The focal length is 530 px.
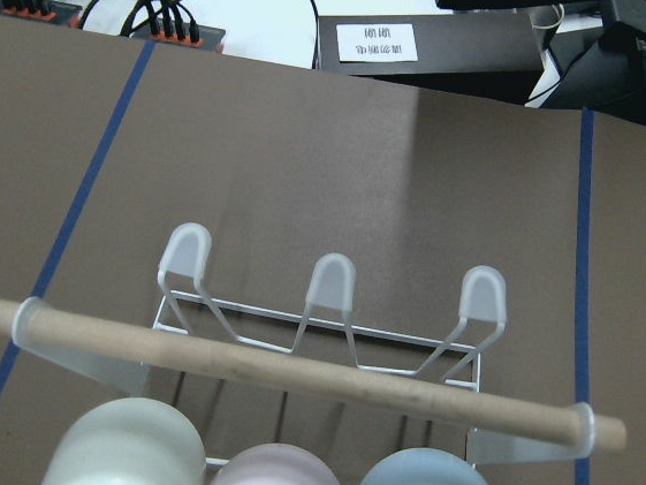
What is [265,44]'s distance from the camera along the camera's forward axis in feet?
2.064

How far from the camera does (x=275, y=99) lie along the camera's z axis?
470mm

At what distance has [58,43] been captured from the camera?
0.489 m

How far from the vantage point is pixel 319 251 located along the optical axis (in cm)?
41.4

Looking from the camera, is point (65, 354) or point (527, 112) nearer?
point (65, 354)

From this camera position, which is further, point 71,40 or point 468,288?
point 71,40

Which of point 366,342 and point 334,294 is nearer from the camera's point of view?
point 334,294

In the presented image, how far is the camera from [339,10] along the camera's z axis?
0.654m

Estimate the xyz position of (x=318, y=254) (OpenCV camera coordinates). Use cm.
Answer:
(-0.4, 0.9, 41.3)

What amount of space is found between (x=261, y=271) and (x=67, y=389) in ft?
0.511

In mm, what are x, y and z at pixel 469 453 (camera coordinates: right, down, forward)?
(97, 140, 355)

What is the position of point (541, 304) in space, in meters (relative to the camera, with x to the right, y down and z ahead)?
(0.165, 0.047, 0.401)

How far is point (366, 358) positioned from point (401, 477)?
0.146m

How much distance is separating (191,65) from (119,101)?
0.072m

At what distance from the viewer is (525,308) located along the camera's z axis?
0.400 meters

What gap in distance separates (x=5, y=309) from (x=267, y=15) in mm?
535

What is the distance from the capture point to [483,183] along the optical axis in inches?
17.37

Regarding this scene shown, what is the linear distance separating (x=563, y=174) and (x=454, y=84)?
6.31 inches

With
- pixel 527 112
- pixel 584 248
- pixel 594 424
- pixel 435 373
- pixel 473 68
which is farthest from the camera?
pixel 473 68

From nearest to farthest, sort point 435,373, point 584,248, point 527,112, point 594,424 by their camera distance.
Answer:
point 594,424, point 435,373, point 584,248, point 527,112

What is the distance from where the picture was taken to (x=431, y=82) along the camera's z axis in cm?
54.2

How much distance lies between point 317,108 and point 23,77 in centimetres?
26.2

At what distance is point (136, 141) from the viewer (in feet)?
1.476
